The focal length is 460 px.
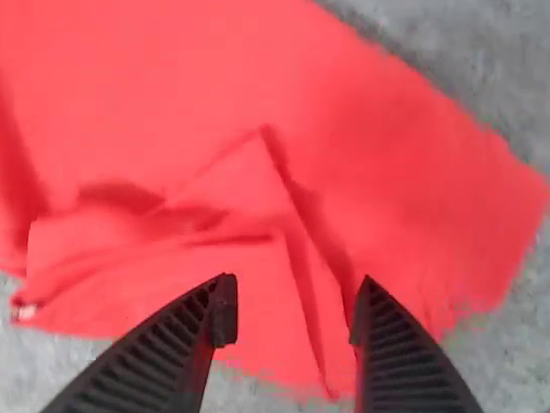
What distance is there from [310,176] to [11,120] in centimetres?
11.1

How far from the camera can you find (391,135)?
157mm

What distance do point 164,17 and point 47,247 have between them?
9.2 cm

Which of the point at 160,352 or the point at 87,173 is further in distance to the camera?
the point at 87,173

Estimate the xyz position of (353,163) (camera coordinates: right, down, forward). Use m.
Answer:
(0.028, -0.015, 0.162)

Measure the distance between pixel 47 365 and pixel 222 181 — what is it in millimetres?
121

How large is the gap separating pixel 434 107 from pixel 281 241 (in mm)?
68

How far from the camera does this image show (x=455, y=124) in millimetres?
149

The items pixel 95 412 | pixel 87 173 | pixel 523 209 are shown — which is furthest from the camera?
pixel 87 173

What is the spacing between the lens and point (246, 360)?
18.1 cm

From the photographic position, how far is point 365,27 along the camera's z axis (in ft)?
0.548

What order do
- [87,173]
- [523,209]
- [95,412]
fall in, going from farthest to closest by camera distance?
1. [87,173]
2. [523,209]
3. [95,412]

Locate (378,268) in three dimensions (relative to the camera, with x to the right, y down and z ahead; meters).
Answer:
(0.038, 0.023, 0.169)

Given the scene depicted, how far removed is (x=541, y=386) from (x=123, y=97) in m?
0.225

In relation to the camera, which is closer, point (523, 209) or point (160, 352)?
point (160, 352)

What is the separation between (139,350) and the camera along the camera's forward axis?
0.097 metres

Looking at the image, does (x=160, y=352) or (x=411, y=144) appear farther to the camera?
(x=411, y=144)

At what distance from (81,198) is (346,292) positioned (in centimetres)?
10.7

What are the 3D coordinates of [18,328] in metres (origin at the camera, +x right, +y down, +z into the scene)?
(-0.112, 0.054, 0.199)

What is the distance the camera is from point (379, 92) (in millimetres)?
155

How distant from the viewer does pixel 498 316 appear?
20.4cm

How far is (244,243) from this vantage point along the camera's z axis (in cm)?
16.6

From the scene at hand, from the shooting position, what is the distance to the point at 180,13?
0.536 ft
